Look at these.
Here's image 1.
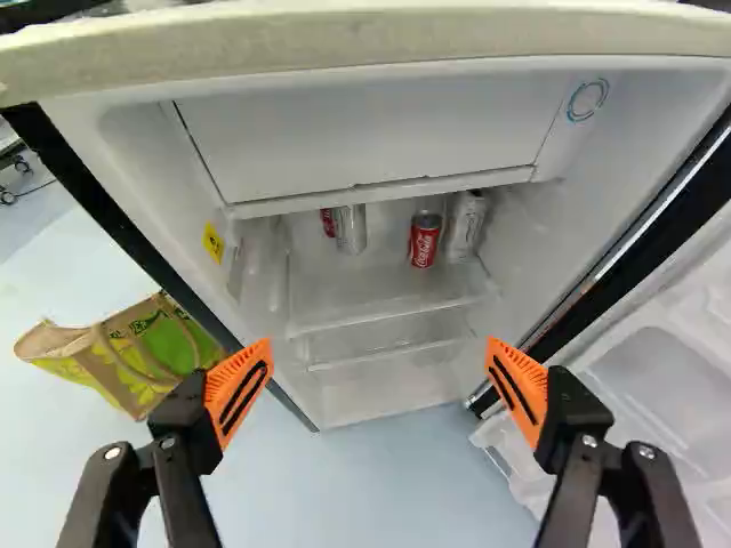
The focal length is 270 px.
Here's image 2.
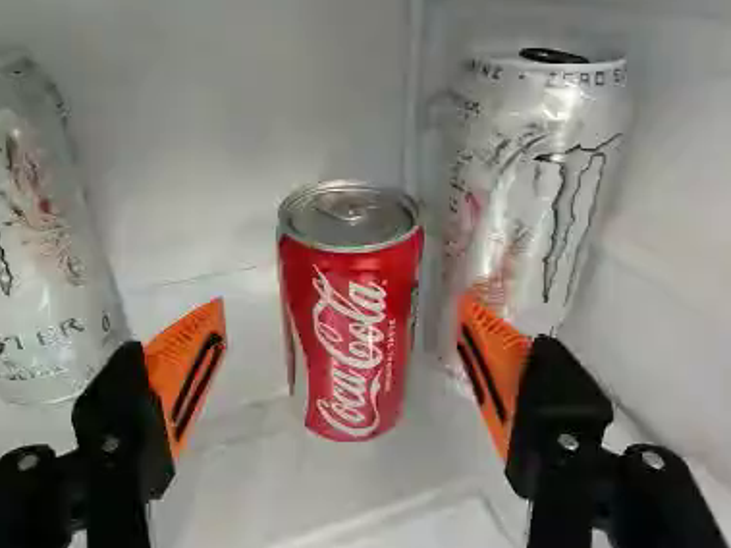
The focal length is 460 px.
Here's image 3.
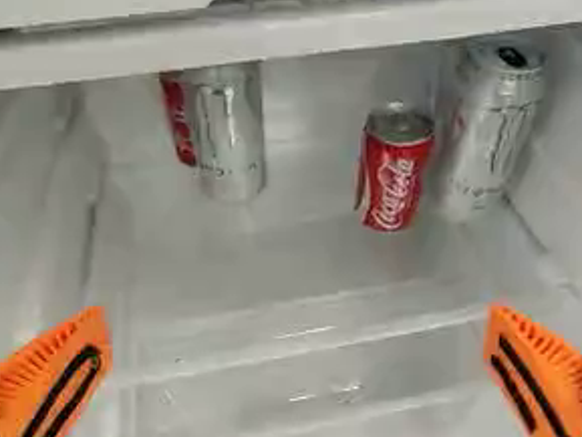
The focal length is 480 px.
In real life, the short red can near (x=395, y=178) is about 10.8 centimeters long.
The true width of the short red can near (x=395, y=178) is 4.9 centimeters.
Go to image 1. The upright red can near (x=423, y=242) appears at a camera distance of 49.6 centimeters.
